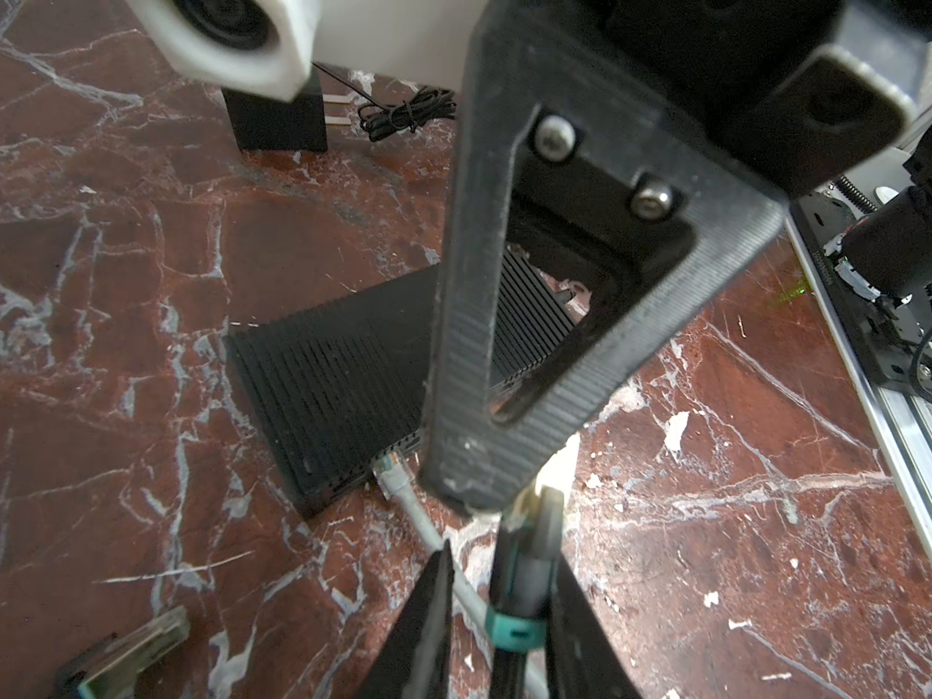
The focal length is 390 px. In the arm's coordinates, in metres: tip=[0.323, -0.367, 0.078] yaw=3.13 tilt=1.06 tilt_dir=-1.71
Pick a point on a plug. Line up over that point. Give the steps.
Plug: at (529, 563)
Where the gripper would land: (493, 575)
Offset right in the image: about 0.003 m
Offset up in the image: about 0.000 m
Image right, in the arm's axes = (cos(yaw), sin(yaw)) = (cos(3.13), sin(3.13)) = (-1.000, 0.012)
Image up, in the arm's axes = (-sin(yaw), cos(yaw)) = (-0.012, -1.000)
Move = offset right * image right + offset up * image up = 0.003 * (-1.000, 0.012) + 0.000 * (-0.012, -1.000) = (-0.003, 0.000) m
Target = tip + move = (0.323, -0.367) + (-0.003, 0.000) = (0.320, -0.367) m
Length of the move = sqrt((-0.003)^2 + 0.000^2) = 0.003 m
Lined up already (within 0.02 m)? 0.003 < 0.02, so yes
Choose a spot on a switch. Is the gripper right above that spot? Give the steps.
Switch: at (328, 388)
Where the gripper would land: (493, 575)
Offset right in the image: about -0.054 m
Offset up in the image: about 0.060 m
Image right, in the arm's axes = (cos(yaw), sin(yaw)) = (cos(3.13), sin(3.13)) = (-1.000, 0.012)
Image up, in the arm's axes = (-sin(yaw), cos(yaw)) = (-0.012, -1.000)
Move = offset right * image right + offset up * image up = -0.054 * (-1.000, 0.012) + 0.060 * (-0.012, -1.000) = (0.053, -0.061) m
Target = tip + move = (0.323, -0.367) + (0.053, -0.061) = (0.376, -0.428) m
Length of the move = sqrt(0.053^2 + (-0.061)^2) = 0.081 m
Lined up (within 0.02 m)? 0.081 >= 0.02, so no
